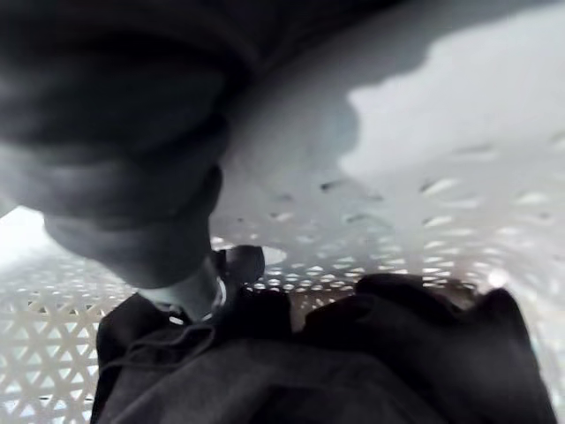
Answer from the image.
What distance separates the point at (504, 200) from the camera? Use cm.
Depth: 8.3 cm.
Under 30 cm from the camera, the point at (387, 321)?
Yes.
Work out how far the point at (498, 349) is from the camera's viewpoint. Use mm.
Close to 127 mm.
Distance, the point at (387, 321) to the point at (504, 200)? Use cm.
Roughly 8.3 cm in a straight line.
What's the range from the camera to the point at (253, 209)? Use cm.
About 9.8 cm.
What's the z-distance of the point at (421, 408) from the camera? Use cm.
The point at (421, 408) sits about 9.7 cm away.
